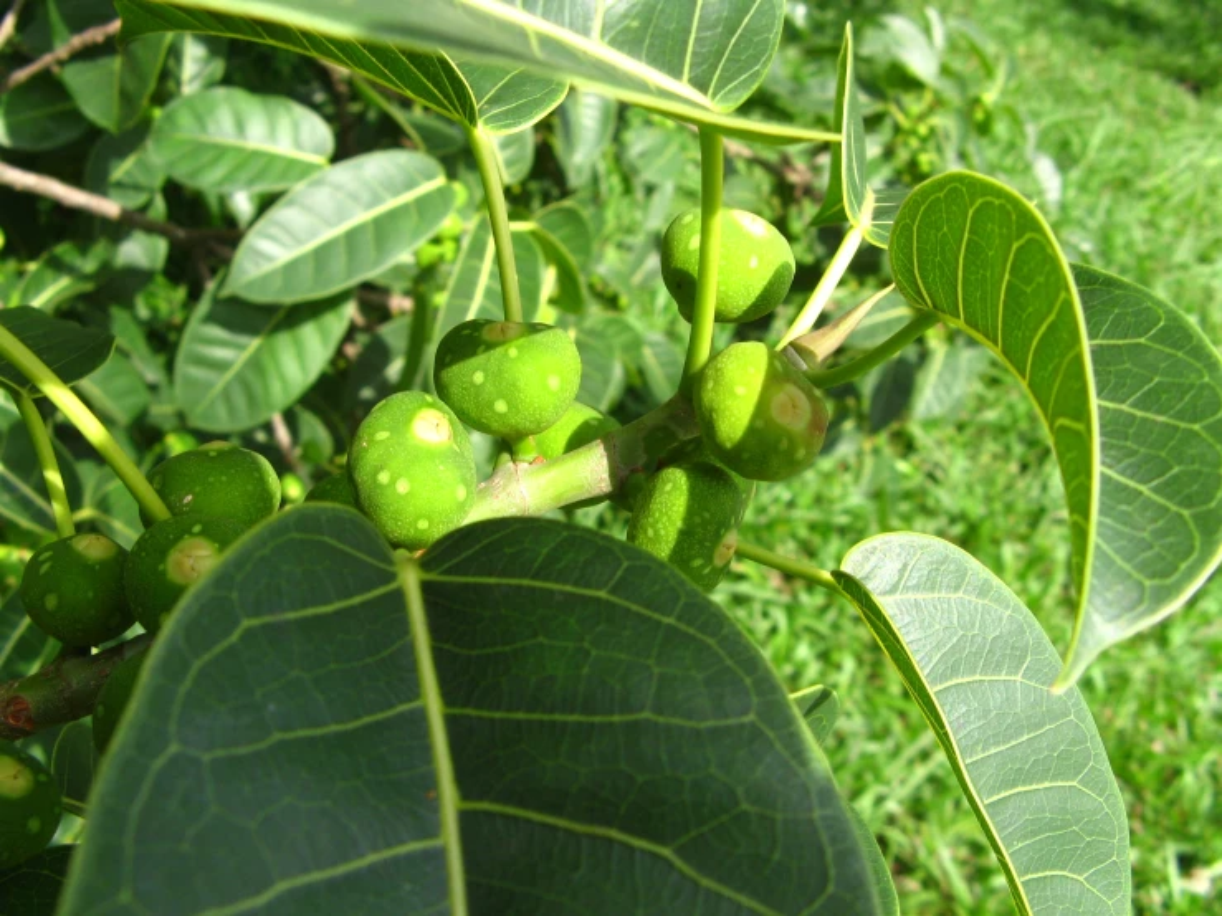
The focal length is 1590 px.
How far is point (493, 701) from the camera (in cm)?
16.5
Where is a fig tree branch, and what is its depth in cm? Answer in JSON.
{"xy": [584, 467], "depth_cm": 20.7}
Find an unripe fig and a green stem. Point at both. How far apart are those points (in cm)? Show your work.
Unripe fig: pixel (412, 470), depth: about 19.2 cm
Green stem: pixel (706, 253), depth: about 19.7 cm
Gap in the image plane: about 4.5 cm
Depth gap = 19.7 - 19.2 = 0.5 cm
Total distance = sqrt(gap in the image plane^2 + depth gap^2) = sqrt(4.5^2 + 0.5^2) = 4.5 cm
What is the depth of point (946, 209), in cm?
18.0
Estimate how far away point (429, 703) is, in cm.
16.5
